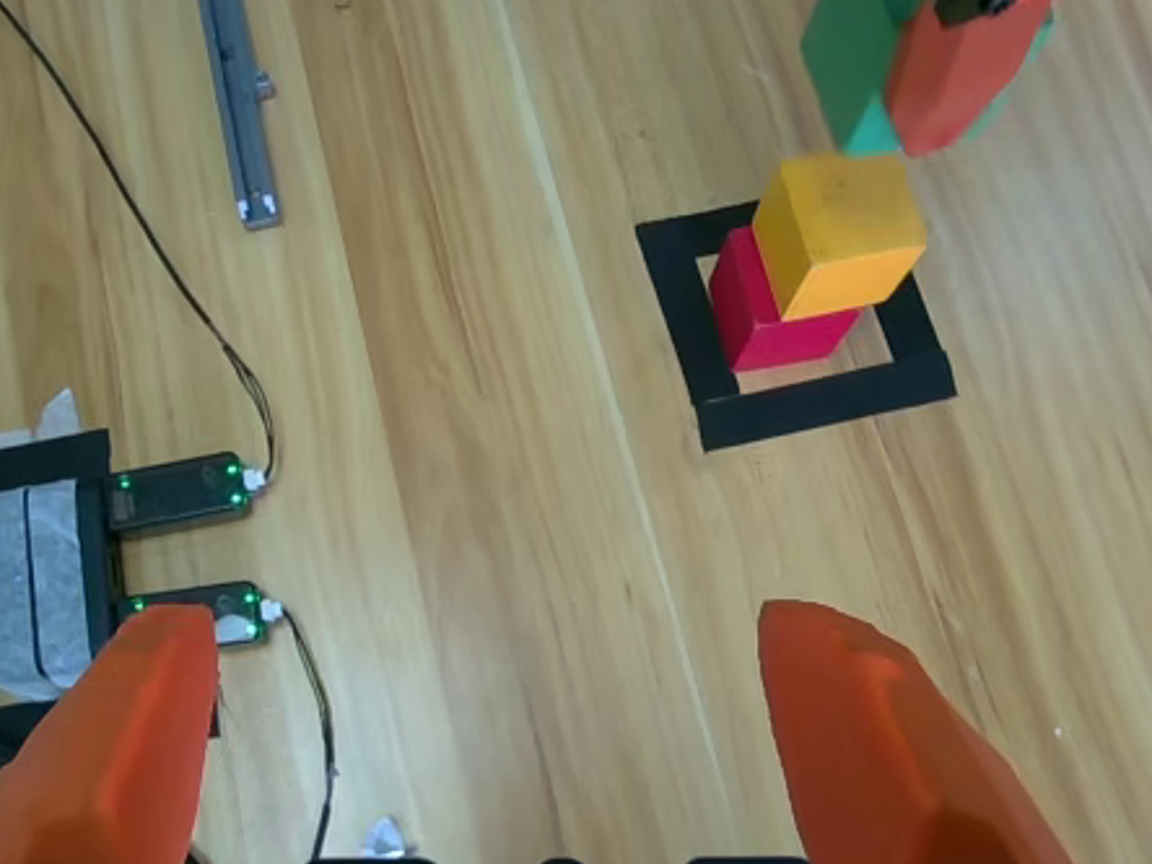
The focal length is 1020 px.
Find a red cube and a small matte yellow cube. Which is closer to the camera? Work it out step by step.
Red cube: at (764, 341), depth ≈ 37.7 cm
Small matte yellow cube: at (839, 221), depth ≈ 32.3 cm
Depths: 32.3 < 37.7
Answer: small matte yellow cube
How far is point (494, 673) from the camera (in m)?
0.38
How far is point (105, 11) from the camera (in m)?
0.45
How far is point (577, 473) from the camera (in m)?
0.40
